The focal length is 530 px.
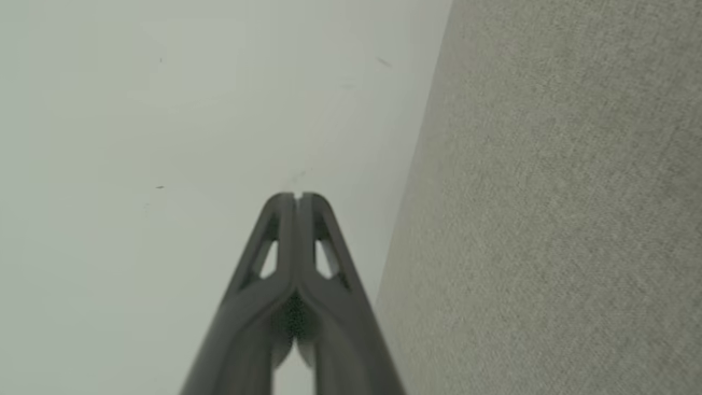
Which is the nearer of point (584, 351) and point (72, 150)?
point (584, 351)

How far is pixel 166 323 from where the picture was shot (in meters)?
0.743

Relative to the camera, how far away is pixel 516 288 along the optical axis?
23.9 centimetres

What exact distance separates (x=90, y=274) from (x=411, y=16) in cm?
52.8

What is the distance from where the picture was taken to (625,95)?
0.181 m

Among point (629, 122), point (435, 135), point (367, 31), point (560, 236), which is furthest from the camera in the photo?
point (367, 31)

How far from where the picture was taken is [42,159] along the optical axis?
0.603 m

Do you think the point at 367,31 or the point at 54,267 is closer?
the point at 367,31

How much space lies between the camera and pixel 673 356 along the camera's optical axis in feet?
0.510

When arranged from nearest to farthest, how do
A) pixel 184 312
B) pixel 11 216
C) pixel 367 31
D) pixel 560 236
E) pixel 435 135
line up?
pixel 560 236, pixel 435 135, pixel 367 31, pixel 11 216, pixel 184 312

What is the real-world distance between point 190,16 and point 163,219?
10.36 inches

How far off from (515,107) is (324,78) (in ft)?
1.145

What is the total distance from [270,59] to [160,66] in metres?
0.121

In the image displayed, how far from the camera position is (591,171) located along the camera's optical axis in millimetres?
194

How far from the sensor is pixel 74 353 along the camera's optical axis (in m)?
0.730

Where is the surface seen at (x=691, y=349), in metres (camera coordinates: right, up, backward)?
(0.092, -0.041, -0.150)

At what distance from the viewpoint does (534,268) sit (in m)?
0.225

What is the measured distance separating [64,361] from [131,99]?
0.415 m

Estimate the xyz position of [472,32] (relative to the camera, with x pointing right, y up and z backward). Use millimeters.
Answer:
(73, 101, -325)

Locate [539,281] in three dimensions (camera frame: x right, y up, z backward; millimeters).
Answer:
(76, -34, -221)

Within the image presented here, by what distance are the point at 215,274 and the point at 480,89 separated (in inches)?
20.05

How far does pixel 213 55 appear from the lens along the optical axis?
0.552 meters

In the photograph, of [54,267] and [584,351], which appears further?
[54,267]
